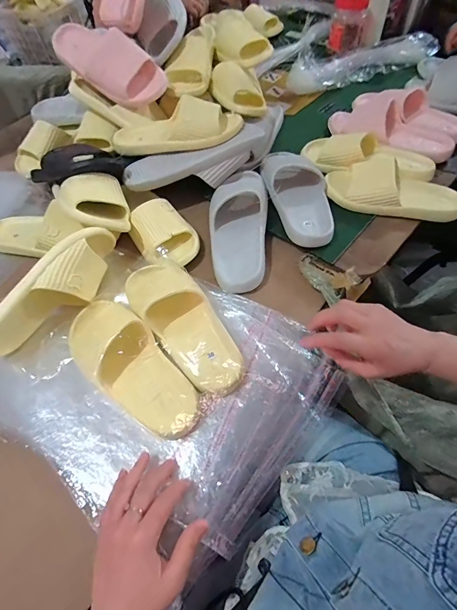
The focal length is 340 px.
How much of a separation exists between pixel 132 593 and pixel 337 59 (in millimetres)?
1201

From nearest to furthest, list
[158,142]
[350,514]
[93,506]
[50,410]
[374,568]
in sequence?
[374,568]
[350,514]
[93,506]
[50,410]
[158,142]

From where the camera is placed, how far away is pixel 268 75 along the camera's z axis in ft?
3.103

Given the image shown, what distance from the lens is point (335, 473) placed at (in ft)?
1.554

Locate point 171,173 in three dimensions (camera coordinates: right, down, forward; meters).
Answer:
(-0.107, -0.246, 0.633)

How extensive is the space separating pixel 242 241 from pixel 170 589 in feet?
1.493

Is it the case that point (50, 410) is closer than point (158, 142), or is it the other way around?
point (50, 410)

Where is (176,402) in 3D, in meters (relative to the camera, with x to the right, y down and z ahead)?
(-0.067, 0.127, 0.438)

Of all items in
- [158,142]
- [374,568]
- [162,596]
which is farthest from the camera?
[158,142]

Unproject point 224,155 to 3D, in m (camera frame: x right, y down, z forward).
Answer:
(-0.007, -0.284, 0.643)

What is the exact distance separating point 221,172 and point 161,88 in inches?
8.78

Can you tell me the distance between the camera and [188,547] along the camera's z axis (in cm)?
32.6

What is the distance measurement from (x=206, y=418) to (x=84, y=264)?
0.937ft

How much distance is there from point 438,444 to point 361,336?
0.314 meters

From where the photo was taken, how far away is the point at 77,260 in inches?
19.39

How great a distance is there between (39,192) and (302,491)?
2.463 feet

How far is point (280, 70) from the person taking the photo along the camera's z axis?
0.970 meters

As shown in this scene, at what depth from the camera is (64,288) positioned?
481mm

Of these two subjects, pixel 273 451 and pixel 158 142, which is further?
pixel 158 142

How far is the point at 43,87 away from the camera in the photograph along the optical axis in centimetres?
90.7

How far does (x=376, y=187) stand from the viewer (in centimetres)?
59.8

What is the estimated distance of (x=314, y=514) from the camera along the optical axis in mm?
351

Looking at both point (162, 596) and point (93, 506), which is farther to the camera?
point (93, 506)
